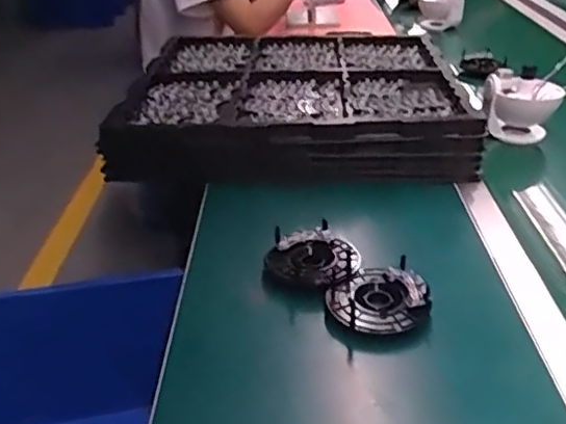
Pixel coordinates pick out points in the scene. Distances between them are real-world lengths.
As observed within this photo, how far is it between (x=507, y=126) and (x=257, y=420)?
0.643 meters

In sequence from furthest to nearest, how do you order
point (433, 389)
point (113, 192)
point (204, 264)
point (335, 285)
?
point (113, 192) → point (204, 264) → point (335, 285) → point (433, 389)

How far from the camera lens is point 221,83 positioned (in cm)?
102.1

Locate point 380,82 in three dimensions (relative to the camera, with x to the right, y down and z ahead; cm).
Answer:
(16.1, -21.4, 100.2)

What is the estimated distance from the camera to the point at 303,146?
822 millimetres

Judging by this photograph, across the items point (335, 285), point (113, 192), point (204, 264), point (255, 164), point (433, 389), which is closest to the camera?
point (433, 389)

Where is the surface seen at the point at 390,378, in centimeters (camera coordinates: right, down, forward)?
(10.3, 16.0, 56.2)

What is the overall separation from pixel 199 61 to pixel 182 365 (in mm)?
707

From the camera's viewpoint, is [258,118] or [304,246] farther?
[258,118]

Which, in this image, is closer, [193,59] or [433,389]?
[433,389]

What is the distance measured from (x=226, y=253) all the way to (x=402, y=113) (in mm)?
351

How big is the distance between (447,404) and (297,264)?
0.706 ft

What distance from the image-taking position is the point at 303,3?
5.548 feet

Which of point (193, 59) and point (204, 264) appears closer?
point (204, 264)

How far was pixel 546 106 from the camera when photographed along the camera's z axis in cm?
93.2

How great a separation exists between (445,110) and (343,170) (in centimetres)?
17.7

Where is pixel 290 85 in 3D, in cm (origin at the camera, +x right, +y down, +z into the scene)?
(1.3, -20.6, 99.5)

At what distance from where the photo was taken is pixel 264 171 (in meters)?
0.828

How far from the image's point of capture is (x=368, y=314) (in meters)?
0.578

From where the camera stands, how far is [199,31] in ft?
4.683

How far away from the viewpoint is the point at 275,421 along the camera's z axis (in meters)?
0.578

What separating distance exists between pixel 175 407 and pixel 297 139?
0.394 metres

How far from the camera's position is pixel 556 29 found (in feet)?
7.163
